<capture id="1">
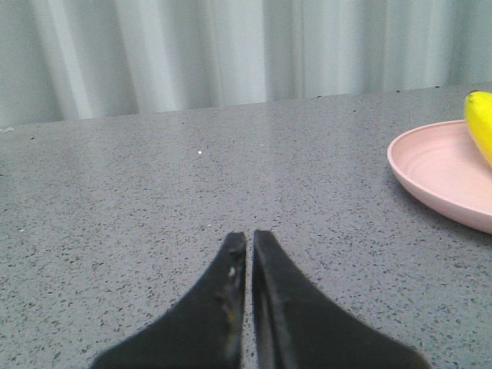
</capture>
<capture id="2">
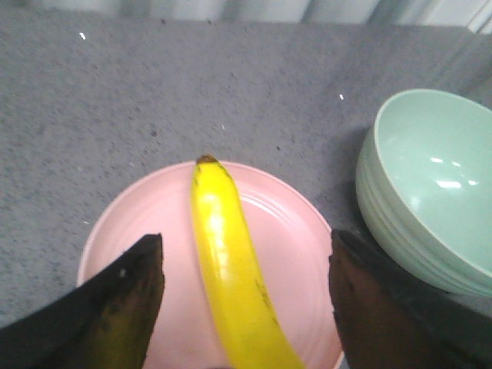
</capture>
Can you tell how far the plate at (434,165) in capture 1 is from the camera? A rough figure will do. around 14 inches
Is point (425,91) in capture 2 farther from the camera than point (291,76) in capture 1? no
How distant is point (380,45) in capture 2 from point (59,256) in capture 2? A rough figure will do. around 21 inches
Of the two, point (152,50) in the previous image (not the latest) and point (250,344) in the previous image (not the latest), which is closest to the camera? point (250,344) in the previous image (not the latest)
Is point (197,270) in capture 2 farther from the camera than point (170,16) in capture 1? no
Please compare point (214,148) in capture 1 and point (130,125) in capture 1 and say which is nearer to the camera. point (214,148) in capture 1
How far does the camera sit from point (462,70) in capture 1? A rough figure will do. around 25 inches
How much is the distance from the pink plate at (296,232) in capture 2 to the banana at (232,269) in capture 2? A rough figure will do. around 4 inches
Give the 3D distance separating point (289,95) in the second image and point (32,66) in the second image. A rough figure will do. around 11 inches
